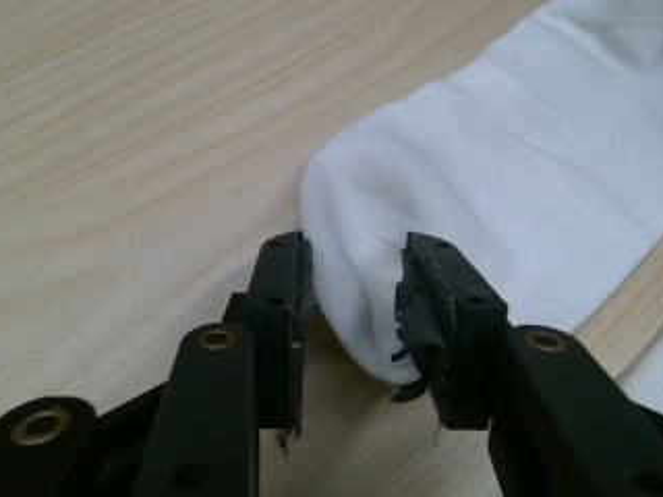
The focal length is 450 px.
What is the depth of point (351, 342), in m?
0.090
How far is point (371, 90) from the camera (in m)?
0.149
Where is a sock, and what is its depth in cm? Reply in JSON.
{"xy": [543, 160], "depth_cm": 12.7}
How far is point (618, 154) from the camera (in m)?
0.138
